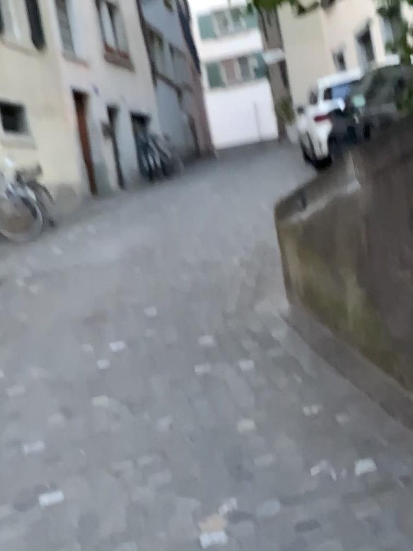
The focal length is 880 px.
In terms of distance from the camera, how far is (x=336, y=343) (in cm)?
461

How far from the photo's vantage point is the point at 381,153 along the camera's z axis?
160 inches

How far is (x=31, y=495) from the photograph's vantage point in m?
3.56

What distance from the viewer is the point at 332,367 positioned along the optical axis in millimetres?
4353

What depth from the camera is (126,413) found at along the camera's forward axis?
14.1ft

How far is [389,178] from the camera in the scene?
3911mm

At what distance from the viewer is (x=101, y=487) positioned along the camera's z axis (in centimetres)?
353

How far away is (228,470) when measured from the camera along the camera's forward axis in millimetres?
3476

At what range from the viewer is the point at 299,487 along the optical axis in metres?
3.22
